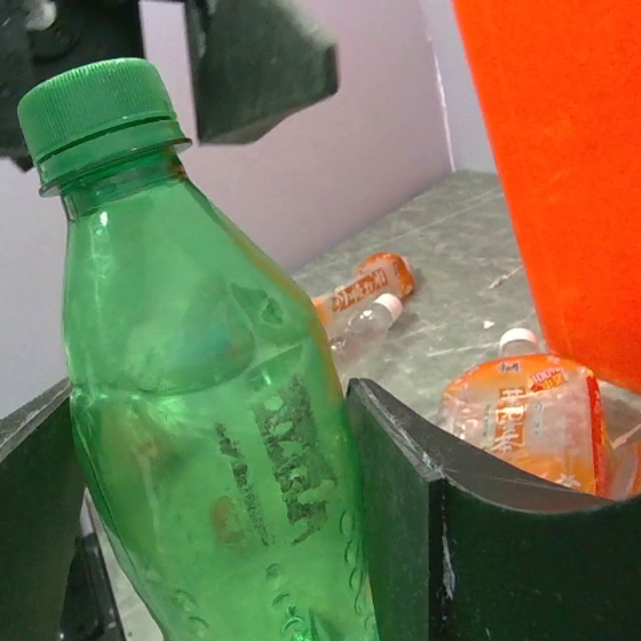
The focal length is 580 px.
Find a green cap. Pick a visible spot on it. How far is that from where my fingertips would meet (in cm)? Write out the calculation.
Where the fingertips would meet: pixel (227, 390), depth: about 14.9 cm
Green cap: pixel (95, 114), depth: about 10.2 cm
Forward = object depth - fingertip depth = 10.2 - 14.9 = -4.7 cm
Right of the fingertips: about -2.2 cm
Down from the fingertips: about -5.5 cm
Distance = sqrt(forward^2 + right^2 + down^2) = sqrt((-4.7)^2 + (-2.2)^2 + (-5.5)^2) = 7.6 cm
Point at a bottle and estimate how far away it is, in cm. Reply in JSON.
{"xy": [212, 437], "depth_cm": 10.3}
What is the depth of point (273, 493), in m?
0.106
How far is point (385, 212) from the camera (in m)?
0.919
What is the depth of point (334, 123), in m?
0.830
